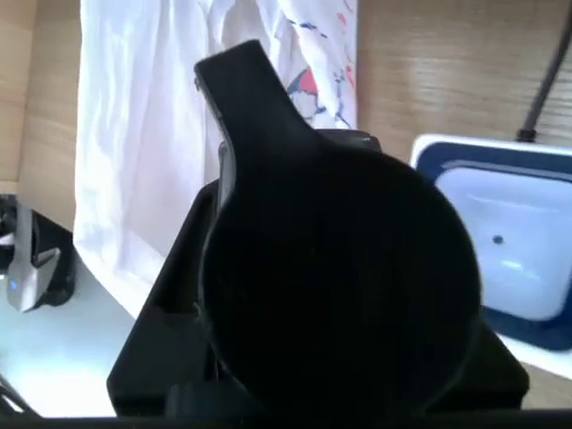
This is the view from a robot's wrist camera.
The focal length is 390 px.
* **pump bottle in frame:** false
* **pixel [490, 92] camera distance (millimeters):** 249
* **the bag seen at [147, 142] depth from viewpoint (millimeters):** 329
